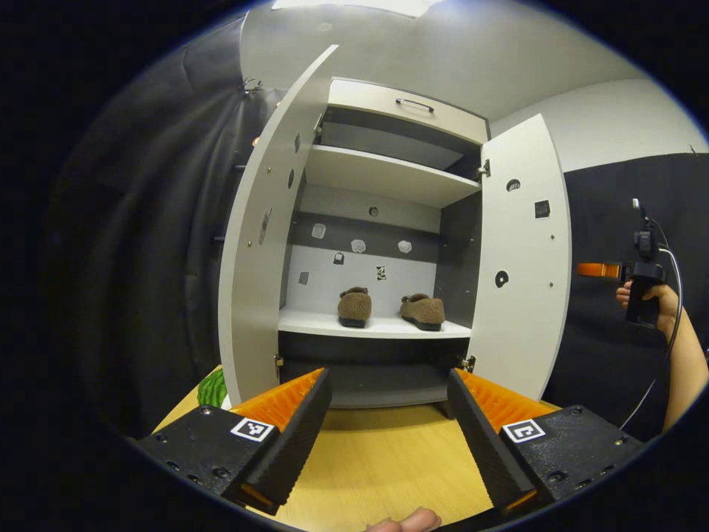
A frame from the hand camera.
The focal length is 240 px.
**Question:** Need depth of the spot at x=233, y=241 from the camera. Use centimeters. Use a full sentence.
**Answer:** Along the camera's viewing axis, the spot at x=233, y=241 is 19.7 cm out.

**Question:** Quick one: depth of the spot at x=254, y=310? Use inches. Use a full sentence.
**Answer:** The camera is separated from the spot at x=254, y=310 by 10.7 in.

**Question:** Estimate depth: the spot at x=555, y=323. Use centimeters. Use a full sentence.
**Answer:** From the viewpoint of this photo, the spot at x=555, y=323 is 26.1 cm away.

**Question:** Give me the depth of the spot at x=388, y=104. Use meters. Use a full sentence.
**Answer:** The camera sees the spot at x=388, y=104 at a depth of 0.504 m.

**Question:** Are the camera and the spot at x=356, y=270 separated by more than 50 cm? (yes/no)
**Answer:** yes

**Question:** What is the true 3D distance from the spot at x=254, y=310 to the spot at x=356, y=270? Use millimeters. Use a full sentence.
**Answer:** As the crow flies, the spot at x=254, y=310 to the spot at x=356, y=270 is 489 mm.

